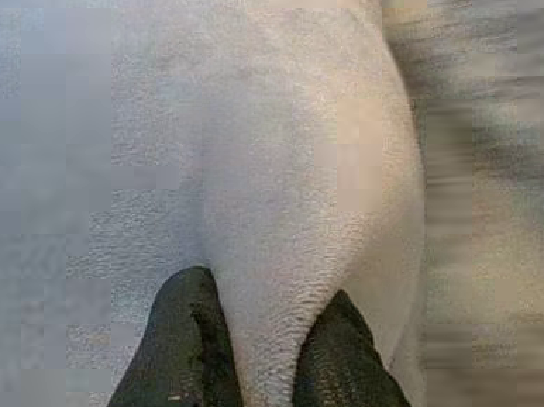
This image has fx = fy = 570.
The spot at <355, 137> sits 0.10 m from the camera.
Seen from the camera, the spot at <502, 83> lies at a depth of 0.36 m.
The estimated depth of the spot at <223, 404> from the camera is 0.06 m.
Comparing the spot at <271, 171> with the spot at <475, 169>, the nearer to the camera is the spot at <271, 171>.
